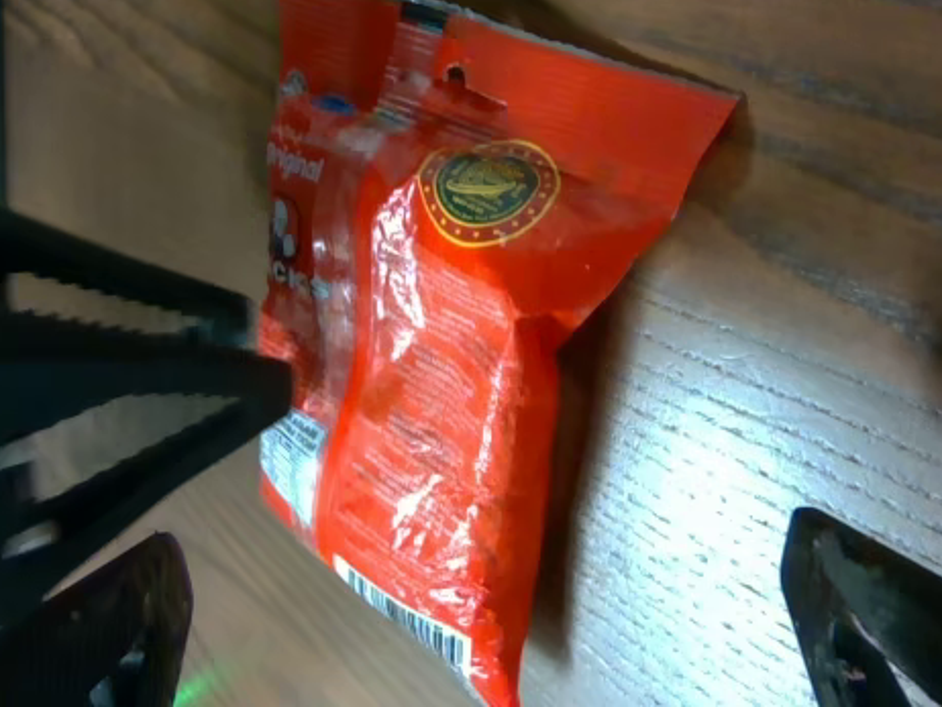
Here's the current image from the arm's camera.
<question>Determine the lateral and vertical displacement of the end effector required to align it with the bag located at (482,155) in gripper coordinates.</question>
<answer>2 millimeters to the right; 48 millimeters up</answer>
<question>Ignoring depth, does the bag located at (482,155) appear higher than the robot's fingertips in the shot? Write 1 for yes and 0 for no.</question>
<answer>1</answer>
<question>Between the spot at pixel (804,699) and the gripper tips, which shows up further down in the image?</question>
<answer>the spot at pixel (804,699)</answer>
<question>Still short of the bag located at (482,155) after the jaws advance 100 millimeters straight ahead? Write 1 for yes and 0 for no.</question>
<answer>0</answer>
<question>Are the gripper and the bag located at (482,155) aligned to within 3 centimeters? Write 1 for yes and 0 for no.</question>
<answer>0</answer>
